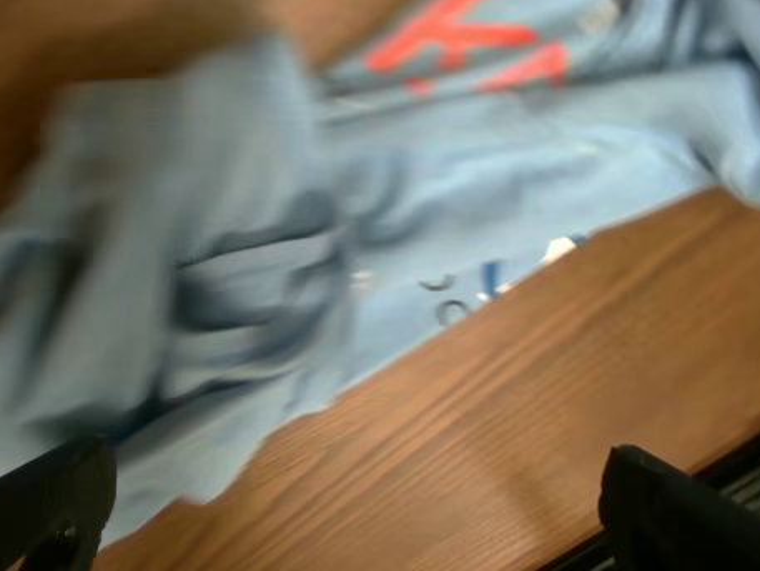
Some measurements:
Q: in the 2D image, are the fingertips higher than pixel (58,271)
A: no
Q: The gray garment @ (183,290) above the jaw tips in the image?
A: yes
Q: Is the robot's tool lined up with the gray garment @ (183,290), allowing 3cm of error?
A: no
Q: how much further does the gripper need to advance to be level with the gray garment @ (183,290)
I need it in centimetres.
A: 9.2cm
